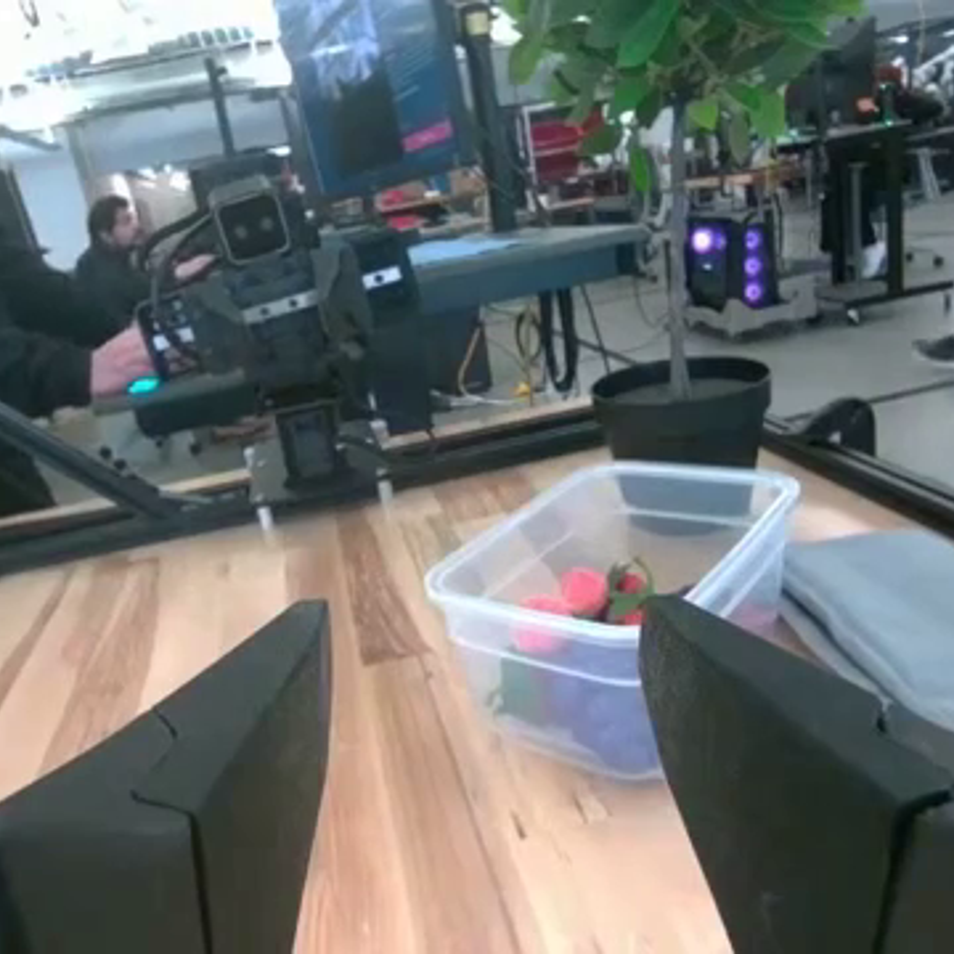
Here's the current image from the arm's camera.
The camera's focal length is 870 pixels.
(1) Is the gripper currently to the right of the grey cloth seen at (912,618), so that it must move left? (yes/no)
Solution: No.
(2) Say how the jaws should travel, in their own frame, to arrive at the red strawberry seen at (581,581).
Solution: It's 8.0 cm right, 15.3 cm down and 31.1 cm forward in the gripper's frame.
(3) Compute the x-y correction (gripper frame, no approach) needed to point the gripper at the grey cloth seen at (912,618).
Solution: The alignment correction needed for the grey cloth seen at (912,618) in the gripper's own frame is 23.2 cm right and 15.1 cm down.
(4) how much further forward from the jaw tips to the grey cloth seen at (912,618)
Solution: Looks like 26.9 cm.
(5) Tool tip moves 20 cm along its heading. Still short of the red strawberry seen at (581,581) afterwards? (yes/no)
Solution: Yes.
